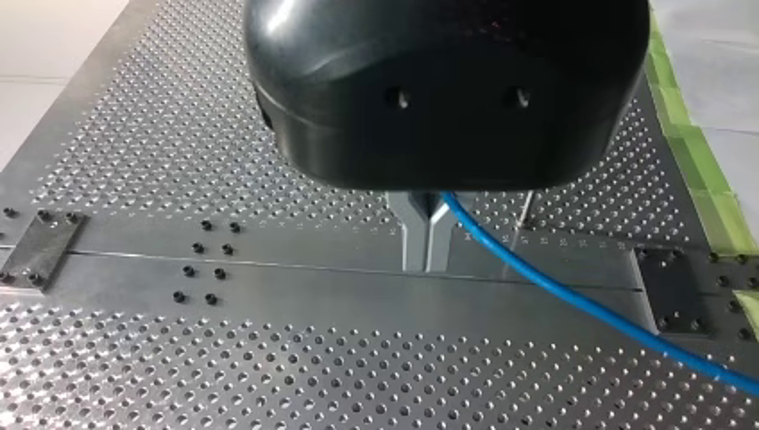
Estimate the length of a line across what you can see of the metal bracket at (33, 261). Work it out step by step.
Physical span ≈ 9.8 cm
Endpoints: (15, 293), (61, 213)
Apparent span = √((61 - 15)² + (293 - 213)²) = 92 px
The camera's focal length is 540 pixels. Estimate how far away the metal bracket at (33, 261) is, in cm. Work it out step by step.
Distance = focal length × physical span / apparent span = 540 × 9.8 / 92 = 57.5 cm
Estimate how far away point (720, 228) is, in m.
0.590
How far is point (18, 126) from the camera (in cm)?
68.2
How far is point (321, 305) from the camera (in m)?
0.516
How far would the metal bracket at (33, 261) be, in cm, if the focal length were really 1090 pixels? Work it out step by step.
Distance = focal length × physical span / apparent span = 1090 × 9.8 / 92 = 116.1 cm
